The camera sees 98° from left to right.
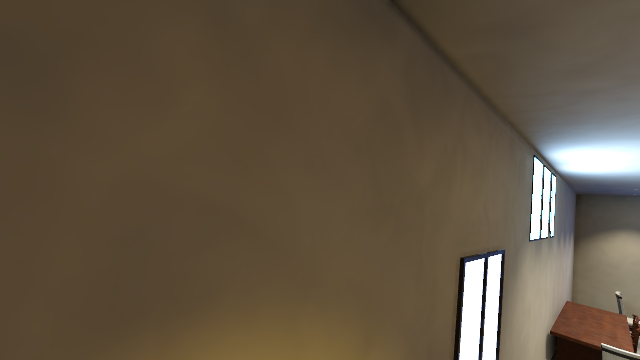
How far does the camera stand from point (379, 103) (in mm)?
1057

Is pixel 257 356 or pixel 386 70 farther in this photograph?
pixel 386 70

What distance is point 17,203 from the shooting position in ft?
1.363

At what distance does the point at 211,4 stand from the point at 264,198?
1.490 feet

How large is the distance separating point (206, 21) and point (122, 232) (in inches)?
18.24

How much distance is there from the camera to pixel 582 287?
23.833 ft

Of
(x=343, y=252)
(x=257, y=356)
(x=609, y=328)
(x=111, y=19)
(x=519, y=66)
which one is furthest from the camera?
(x=609, y=328)

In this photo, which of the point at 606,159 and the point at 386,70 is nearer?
the point at 386,70

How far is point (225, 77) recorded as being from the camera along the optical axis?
0.634 metres

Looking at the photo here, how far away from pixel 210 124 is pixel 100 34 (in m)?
0.230

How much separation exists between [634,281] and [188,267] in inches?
398.68

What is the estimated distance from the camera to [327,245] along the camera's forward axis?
0.878 meters

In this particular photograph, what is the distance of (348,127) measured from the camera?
3.069ft

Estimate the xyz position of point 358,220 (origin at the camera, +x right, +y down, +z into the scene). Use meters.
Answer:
(0.136, 0.143, 0.984)

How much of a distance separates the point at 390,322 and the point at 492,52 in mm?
1360

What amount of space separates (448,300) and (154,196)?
1601 mm

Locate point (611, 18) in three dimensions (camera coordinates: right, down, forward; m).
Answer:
(1.123, -0.622, 1.070)

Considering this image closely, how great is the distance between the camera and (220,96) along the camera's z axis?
62.7 cm

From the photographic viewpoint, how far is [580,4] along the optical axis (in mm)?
1017

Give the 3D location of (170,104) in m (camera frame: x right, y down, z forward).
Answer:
(-0.299, -0.151, 0.556)

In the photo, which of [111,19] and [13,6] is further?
[111,19]

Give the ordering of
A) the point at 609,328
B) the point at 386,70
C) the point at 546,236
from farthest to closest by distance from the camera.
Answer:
1. the point at 609,328
2. the point at 546,236
3. the point at 386,70

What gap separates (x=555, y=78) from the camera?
1.561m
